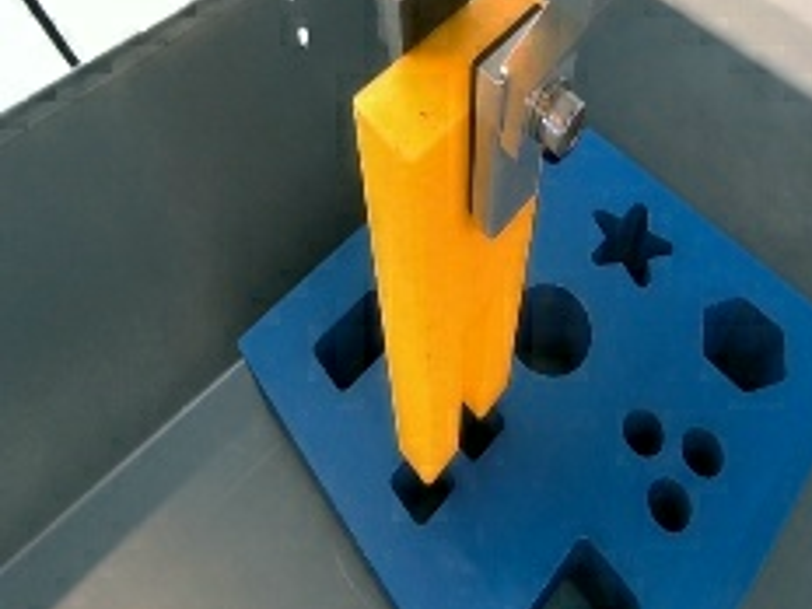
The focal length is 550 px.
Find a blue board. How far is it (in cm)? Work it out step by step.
Position in the image: (593, 544)
Opposite edges: (392, 596), (738, 249)
Size in pixels = sqrt((738 - 392)**2 + (596 - 249)**2) = 490 px
True size ~ 22.7 cm
Distance from the camera = focal length * true size / size in pixels = 550 * 22.7 / 490 = 25.5 cm
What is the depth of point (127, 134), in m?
0.265
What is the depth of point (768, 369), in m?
0.286
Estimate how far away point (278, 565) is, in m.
0.282
